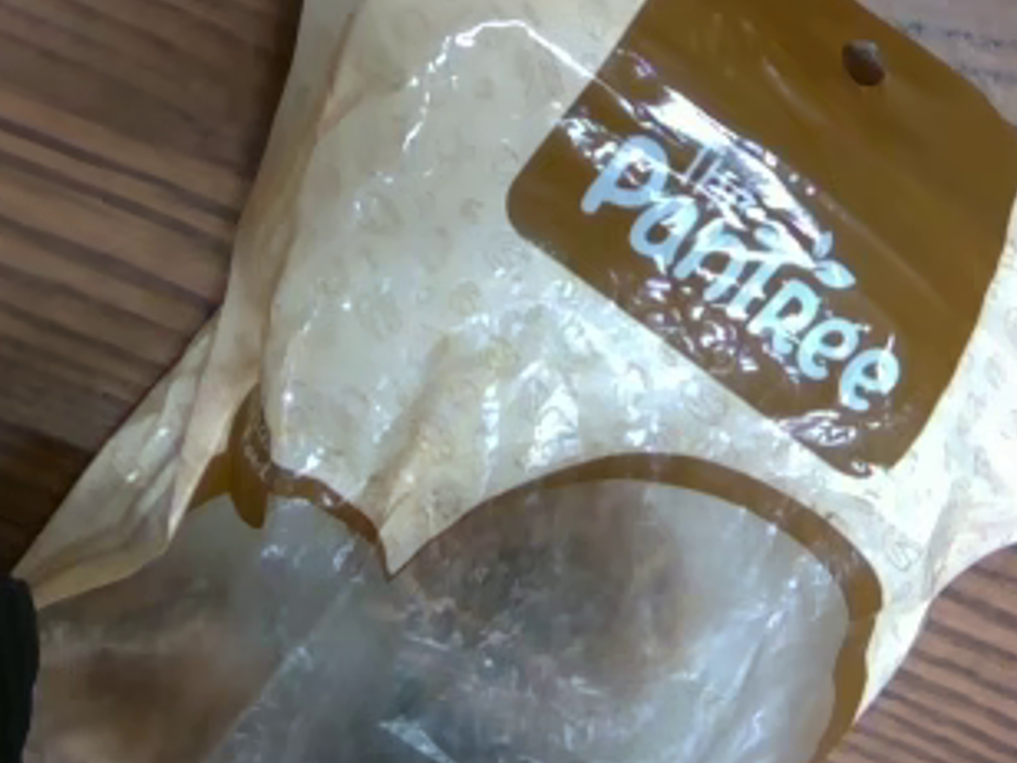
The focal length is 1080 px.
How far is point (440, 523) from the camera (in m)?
0.146
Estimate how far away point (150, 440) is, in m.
0.167
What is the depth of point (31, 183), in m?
0.171
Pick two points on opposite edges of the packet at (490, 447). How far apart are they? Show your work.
Physical size: about 12.0 cm
Edge pixels: (234, 255), (852, 719)
Size in pixels = sqrt((852 - 234)^2 + (719 - 255)^2) = 773 px
